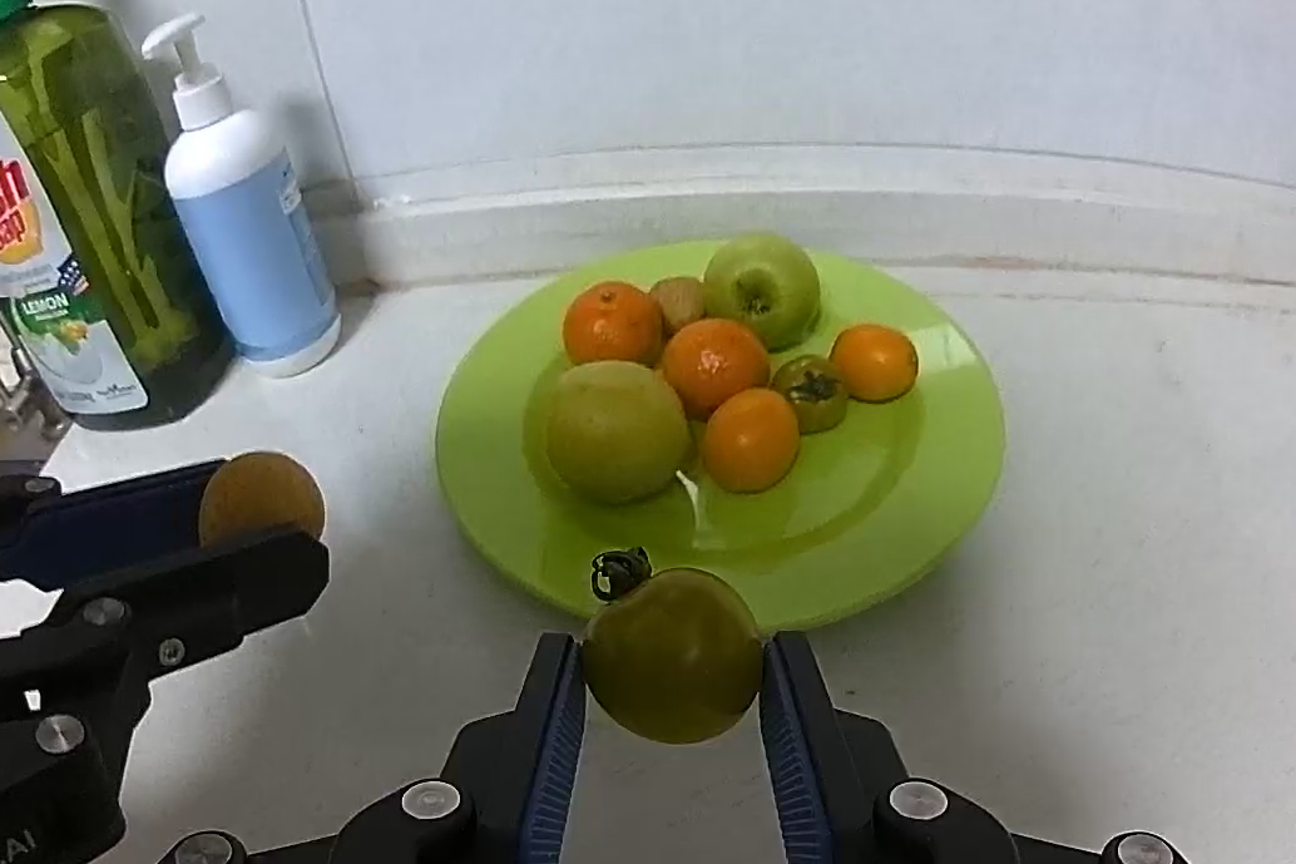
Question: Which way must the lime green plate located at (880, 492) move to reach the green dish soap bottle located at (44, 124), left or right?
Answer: left

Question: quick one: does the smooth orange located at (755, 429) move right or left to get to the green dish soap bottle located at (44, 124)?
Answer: left

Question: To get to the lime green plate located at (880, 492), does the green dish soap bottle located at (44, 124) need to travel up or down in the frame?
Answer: down

